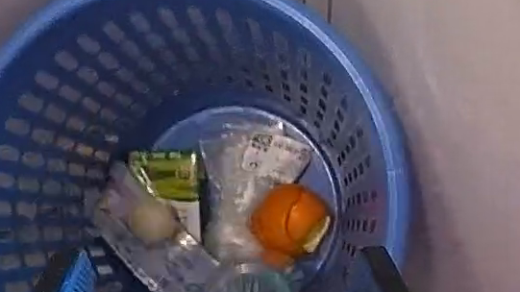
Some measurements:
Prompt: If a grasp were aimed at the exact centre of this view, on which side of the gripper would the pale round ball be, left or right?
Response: left

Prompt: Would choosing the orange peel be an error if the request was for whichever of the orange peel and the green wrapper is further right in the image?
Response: no

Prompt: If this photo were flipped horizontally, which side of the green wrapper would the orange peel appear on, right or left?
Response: left

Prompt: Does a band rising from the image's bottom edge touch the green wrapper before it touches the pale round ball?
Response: no

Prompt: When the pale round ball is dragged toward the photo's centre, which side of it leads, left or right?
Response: right

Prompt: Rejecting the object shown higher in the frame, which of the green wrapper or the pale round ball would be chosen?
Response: the pale round ball

